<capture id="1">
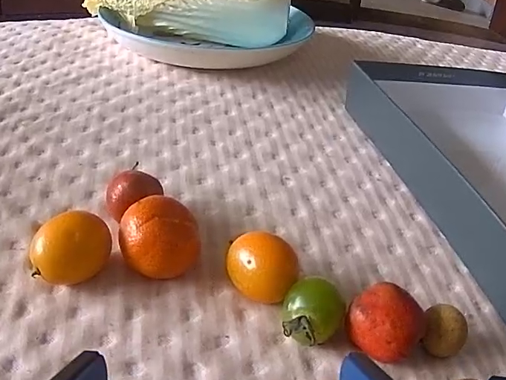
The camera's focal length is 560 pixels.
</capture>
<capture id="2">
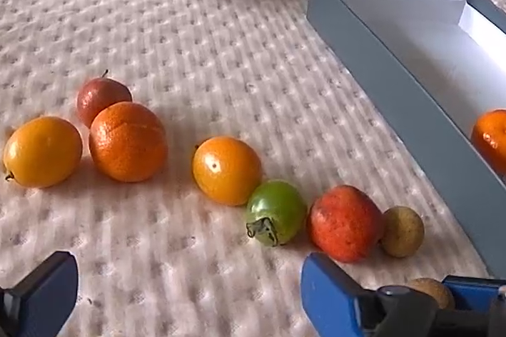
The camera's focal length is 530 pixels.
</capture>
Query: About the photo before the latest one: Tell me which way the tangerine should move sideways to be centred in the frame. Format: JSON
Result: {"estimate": "right"}
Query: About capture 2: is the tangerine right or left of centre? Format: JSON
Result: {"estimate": "left"}
